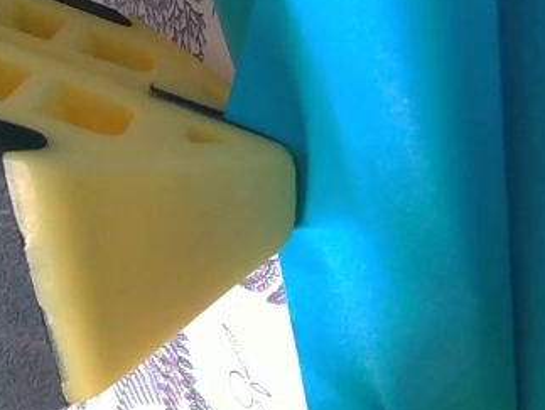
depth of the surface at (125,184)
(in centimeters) 7.3 centimeters
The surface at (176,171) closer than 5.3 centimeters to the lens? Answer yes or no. No
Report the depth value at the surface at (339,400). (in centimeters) 9.6 centimeters
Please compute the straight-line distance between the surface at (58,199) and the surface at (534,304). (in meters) 0.051 meters
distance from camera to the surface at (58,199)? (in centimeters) 6.9 centimeters
